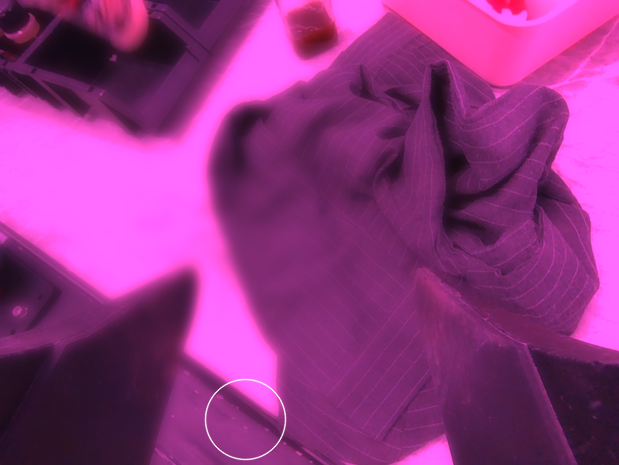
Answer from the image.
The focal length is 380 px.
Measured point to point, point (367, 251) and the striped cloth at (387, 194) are 4.8cm apart.
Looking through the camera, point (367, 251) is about 30.7cm away.
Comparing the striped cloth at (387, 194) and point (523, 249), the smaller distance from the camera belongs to point (523, 249).
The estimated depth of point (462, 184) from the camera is 26.4cm.
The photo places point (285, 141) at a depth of 33.9cm.
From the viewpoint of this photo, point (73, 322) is 9.1cm away.
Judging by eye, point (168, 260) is 38.3cm from the camera.
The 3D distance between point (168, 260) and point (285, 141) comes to 16.9cm.
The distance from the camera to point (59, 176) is 46.2cm.
